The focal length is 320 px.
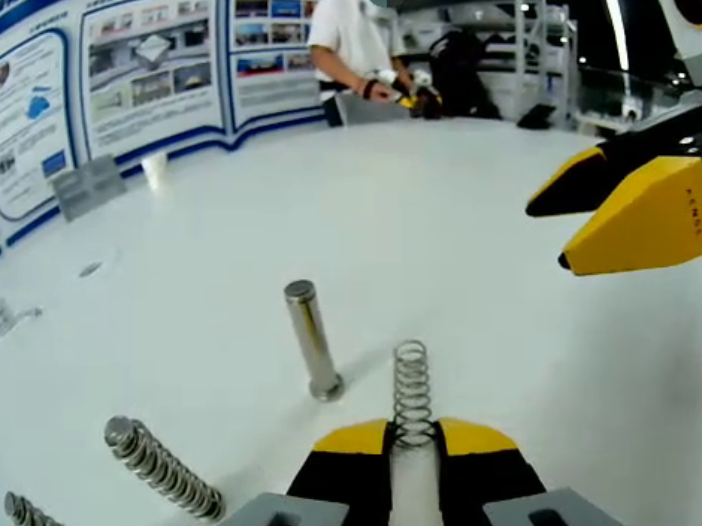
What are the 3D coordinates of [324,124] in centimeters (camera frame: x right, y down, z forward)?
(-25.4, -116.4, 251.5)

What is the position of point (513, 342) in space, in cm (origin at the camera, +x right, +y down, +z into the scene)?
(8.5, 4.3, 14.9)

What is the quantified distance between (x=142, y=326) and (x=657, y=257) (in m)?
0.288

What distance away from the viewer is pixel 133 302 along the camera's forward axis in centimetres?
23.3

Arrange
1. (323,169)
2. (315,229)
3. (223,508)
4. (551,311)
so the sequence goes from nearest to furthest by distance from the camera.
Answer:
(223,508)
(551,311)
(315,229)
(323,169)

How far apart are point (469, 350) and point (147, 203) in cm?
65.8

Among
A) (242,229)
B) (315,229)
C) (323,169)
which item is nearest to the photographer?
(315,229)

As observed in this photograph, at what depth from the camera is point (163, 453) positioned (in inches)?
2.94

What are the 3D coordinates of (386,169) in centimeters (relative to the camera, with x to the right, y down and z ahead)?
(5.3, -15.0, 49.4)

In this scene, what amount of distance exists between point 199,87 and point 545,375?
2.283 m

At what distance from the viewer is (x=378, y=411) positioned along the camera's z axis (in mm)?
128

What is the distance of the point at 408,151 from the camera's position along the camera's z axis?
2.039 ft

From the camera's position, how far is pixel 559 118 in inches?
98.87

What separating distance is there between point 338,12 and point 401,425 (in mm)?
1463

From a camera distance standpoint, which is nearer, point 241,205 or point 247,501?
point 247,501

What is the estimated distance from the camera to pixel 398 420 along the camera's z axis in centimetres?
11.9

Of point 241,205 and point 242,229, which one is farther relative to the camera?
point 241,205

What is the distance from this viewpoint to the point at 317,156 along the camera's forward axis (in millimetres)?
668

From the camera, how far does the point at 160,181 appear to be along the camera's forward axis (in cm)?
67.9

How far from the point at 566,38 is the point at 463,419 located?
3759mm

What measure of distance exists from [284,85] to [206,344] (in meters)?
2.423

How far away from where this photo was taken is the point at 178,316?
8.24 inches
